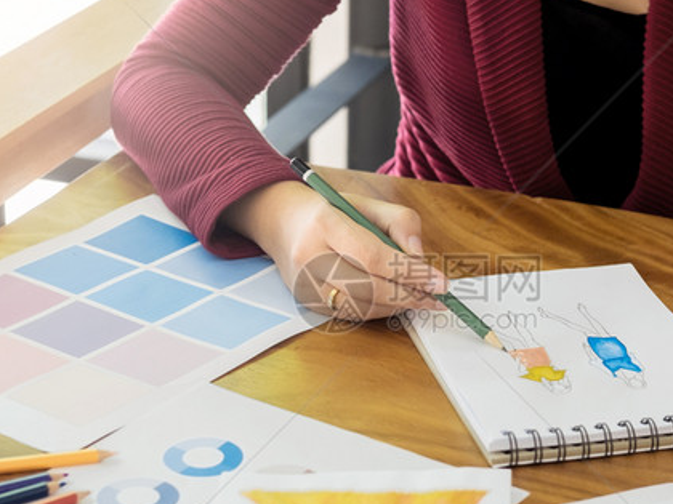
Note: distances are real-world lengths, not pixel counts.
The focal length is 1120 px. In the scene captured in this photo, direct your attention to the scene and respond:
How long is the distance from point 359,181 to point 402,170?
29 cm

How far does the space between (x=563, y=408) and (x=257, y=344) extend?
0.23 m

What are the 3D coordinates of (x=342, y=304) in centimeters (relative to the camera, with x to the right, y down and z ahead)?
(0, 4, 86)

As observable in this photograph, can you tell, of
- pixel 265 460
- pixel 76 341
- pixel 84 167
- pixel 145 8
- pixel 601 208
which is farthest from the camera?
pixel 84 167

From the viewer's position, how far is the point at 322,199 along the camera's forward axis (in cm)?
93

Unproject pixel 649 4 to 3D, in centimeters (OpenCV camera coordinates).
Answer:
(30, -24, 106)

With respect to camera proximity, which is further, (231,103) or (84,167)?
(84,167)

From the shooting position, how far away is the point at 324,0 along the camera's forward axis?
3.97ft

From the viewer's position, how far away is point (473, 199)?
1056 mm

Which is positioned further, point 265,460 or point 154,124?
point 154,124

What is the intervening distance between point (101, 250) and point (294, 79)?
4.04 ft

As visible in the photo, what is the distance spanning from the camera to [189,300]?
89cm

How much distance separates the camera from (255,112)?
2124 mm

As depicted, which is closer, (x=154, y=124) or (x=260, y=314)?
(x=260, y=314)

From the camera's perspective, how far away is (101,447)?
71 cm

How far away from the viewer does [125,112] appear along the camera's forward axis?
108 cm

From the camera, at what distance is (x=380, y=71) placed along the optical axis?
5.82ft

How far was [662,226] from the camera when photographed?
1.02 m

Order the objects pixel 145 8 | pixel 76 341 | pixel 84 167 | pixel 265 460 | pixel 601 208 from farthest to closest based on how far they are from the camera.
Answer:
1. pixel 84 167
2. pixel 145 8
3. pixel 601 208
4. pixel 76 341
5. pixel 265 460

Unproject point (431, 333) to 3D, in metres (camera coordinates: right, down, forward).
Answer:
(0.07, 0.06, 0.84)

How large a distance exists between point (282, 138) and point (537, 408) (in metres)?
0.85

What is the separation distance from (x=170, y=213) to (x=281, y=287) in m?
0.16

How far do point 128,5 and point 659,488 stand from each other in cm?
93
